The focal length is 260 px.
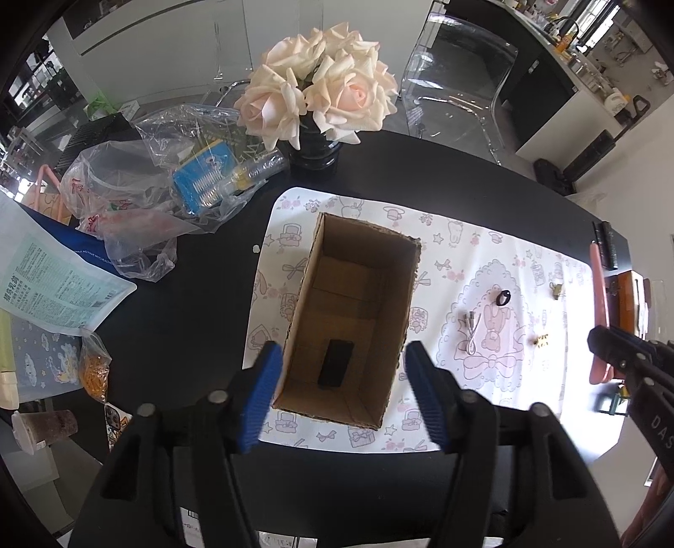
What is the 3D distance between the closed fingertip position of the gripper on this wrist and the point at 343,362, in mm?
230

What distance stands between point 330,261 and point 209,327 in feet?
0.679

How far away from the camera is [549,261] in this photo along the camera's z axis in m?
0.432

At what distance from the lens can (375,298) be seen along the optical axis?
367 millimetres

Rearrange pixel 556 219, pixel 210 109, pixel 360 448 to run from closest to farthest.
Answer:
pixel 360 448, pixel 210 109, pixel 556 219

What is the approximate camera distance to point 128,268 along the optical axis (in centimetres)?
27.8

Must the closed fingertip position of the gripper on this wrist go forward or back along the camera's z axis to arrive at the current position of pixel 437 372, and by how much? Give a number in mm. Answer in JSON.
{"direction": "back", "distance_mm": 40}

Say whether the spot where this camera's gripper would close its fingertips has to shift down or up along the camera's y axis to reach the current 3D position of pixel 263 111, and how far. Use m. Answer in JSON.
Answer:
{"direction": "up", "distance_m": 0.191}

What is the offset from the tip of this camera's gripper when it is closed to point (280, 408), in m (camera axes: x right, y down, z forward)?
(-0.056, 0.080, 0.073)

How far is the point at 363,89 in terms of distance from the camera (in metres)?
0.197

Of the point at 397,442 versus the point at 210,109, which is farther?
the point at 210,109

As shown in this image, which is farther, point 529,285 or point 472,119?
point 472,119

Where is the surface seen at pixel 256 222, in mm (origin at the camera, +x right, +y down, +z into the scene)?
(-136, -87, 380)

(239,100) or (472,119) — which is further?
(472,119)

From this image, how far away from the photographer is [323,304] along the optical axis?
35.9 cm

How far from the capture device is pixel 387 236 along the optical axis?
257 millimetres

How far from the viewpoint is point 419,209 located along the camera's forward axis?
41.4 centimetres

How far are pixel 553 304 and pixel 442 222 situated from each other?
1.033ft

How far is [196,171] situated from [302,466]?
50.6cm

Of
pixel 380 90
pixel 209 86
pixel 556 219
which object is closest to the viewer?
pixel 380 90

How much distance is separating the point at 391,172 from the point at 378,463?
1.594 ft

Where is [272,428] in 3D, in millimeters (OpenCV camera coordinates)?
(-104, 220, 324)

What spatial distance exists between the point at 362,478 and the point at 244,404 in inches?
14.67

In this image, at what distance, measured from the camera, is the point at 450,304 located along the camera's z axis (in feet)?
1.265

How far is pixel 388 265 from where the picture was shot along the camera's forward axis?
13.27 inches

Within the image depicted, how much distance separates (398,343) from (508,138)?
207.1 cm

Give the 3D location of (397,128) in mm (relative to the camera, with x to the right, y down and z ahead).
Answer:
(308, -851, 1270)
